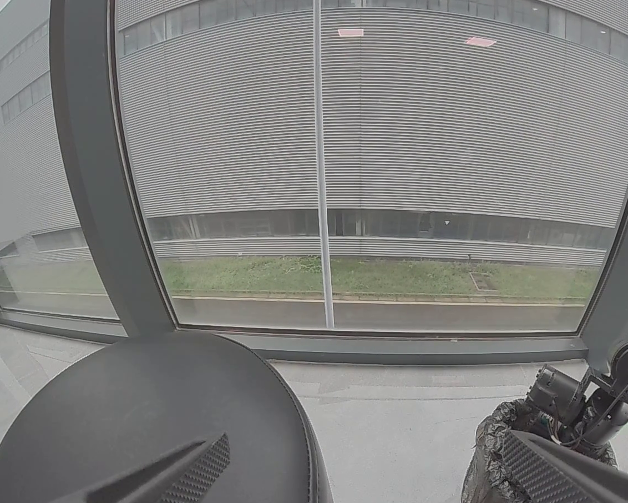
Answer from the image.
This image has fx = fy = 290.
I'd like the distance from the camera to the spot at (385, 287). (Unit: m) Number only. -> 0.789
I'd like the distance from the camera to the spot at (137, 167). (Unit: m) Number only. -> 0.775
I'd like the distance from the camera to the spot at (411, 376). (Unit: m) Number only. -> 0.731
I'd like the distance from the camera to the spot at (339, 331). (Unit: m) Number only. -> 0.870
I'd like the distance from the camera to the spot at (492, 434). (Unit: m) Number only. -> 0.318
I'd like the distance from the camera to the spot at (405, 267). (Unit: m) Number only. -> 0.754
